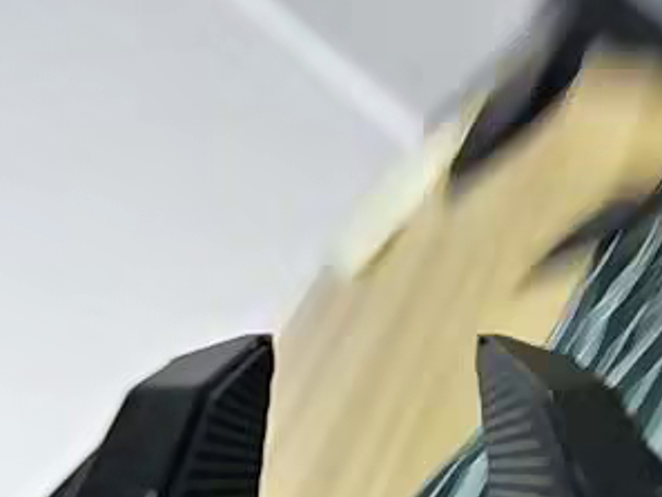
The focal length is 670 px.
Between the surface at 99,74 and the surface at 480,252, which is at greater depth? the surface at 99,74
What depth does the camera see the surface at 281,299 at? 0.792 metres
what depth is the surface at 455,469 at 0.335 metres
By what amount is the surface at 203,105 deeper than the surface at 576,495? 0.799 metres
Where along the depth axis is the surface at 591,435, counting from the camera? 0.067 metres
I'm wondering how far the surface at 281,299 is from the surface at 99,74. 0.337 metres
